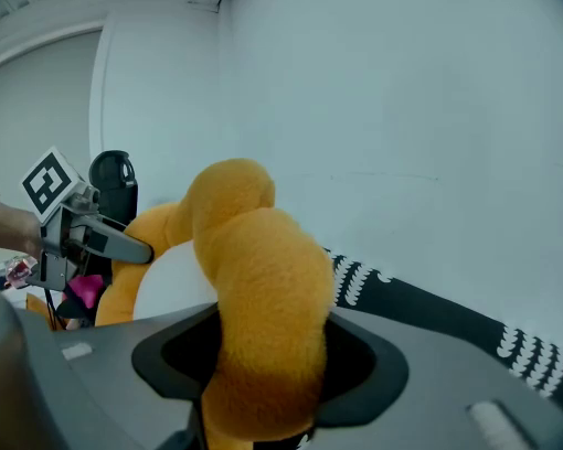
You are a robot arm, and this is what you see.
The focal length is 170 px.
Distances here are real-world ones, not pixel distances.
Work out how far pixel (383, 141) is from pixel (195, 130).

1257 mm

Work out how far pixel (188, 109) is from pixel (219, 84).

343 mm

Work out how far pixel (392, 216) is from pixel (354, 281).

227 mm

In this picture, how far from the camera is pixel (188, 109)?

1003 mm

Check the photo: how much farther is pixel (219, 84) than pixel (392, 216)?

641 mm

How far into the scene is pixel (312, 158), counting from the camera?

612 mm

camera distance: pixel (383, 141) less than pixel (195, 130)? Write 1 for yes and 0 for no.

1

Camera distance of pixel (354, 281)?

489 mm

